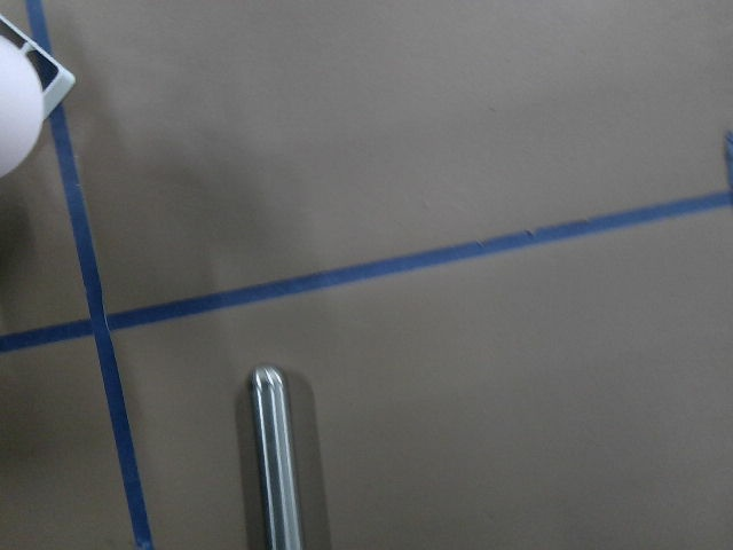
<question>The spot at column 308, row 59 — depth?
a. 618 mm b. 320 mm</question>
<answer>b</answer>
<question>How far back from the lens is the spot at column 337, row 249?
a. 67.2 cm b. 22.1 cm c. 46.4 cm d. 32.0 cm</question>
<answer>d</answer>
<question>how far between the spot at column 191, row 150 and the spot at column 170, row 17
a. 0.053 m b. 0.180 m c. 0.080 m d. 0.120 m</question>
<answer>c</answer>
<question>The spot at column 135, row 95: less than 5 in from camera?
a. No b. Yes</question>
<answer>a</answer>
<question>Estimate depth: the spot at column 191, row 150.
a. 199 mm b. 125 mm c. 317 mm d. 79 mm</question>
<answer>c</answer>
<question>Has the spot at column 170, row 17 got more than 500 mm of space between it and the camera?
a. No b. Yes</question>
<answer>a</answer>
